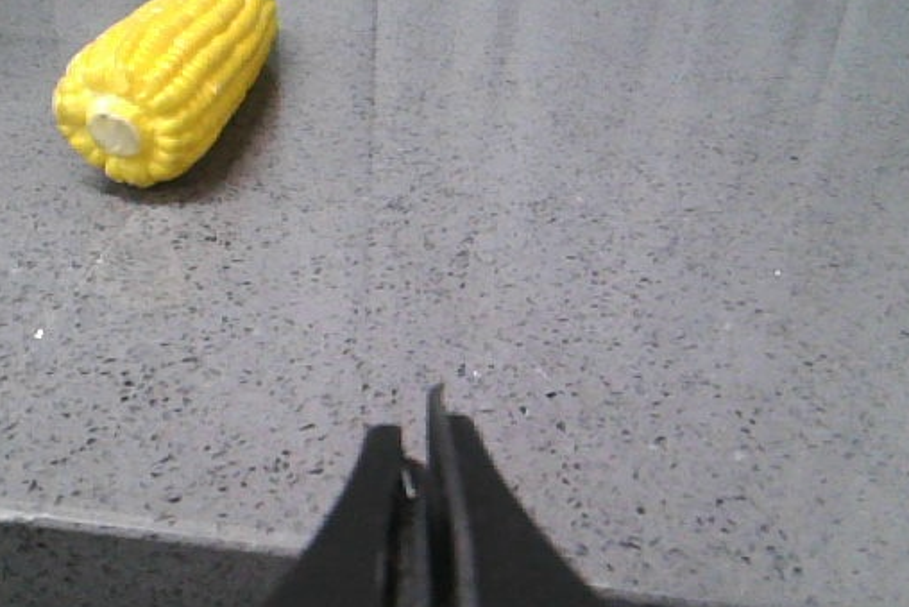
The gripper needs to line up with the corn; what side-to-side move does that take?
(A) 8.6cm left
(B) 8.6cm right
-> (A)
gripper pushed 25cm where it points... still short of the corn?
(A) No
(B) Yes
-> (A)
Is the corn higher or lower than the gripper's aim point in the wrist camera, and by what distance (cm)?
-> 1.8cm up
